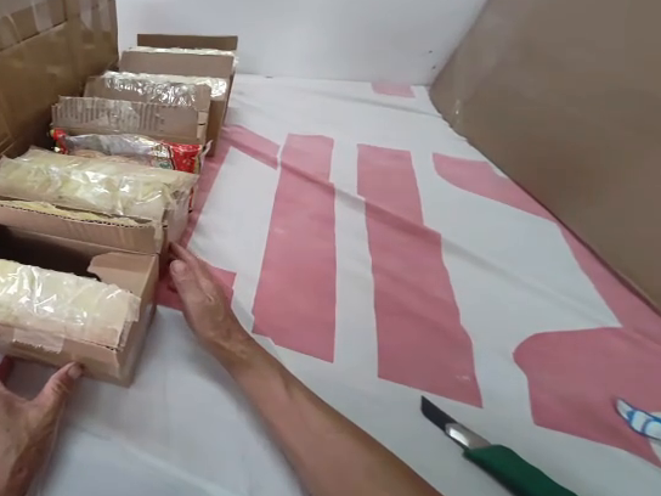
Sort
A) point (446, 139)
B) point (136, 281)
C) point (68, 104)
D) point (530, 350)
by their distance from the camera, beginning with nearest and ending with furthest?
point (136, 281) → point (68, 104) → point (530, 350) → point (446, 139)

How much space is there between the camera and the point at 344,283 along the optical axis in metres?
0.542

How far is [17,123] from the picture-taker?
0.369m

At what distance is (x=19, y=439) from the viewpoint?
0.805 ft

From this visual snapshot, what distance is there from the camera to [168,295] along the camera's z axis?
43.3cm

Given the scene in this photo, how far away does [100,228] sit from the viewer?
274 mm

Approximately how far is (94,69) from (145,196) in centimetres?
44.2

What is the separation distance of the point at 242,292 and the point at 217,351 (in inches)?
4.88

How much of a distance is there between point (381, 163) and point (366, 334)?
0.410 metres

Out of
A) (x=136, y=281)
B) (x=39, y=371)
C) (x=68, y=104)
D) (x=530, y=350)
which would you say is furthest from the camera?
(x=530, y=350)

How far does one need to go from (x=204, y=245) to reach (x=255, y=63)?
76.5 centimetres

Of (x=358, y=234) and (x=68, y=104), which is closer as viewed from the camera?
(x=68, y=104)

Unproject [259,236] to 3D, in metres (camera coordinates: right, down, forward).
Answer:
(-0.088, -0.017, 0.558)

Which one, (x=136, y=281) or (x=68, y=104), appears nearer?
(x=136, y=281)

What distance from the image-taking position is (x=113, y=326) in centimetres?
24.9

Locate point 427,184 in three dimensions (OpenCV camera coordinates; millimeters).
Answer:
(142, -137, 735)

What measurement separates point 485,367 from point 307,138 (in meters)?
0.516

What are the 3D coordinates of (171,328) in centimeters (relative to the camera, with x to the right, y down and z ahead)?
(-16.3, 12.3, 42.0)

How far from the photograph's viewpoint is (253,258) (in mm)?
525

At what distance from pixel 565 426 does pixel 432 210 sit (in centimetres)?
33.3

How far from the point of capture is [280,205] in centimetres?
61.7

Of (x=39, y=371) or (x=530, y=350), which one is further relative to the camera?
(x=530, y=350)

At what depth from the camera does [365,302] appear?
530 millimetres
